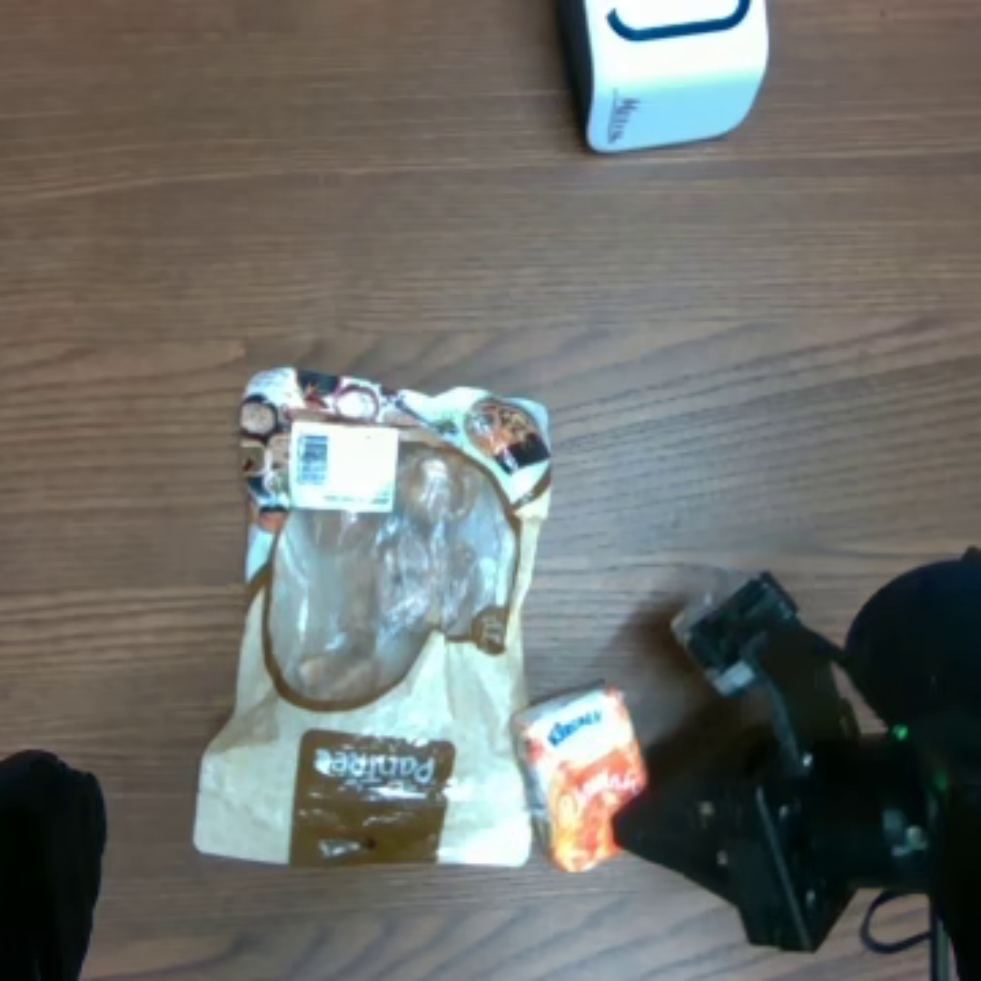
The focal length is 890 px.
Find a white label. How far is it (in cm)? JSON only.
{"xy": [341, 467], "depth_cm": 40.9}
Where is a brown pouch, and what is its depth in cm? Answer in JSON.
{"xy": [374, 641], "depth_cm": 41.9}
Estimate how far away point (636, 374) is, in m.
0.461
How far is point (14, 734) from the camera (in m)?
0.413
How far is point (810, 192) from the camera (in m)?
0.483
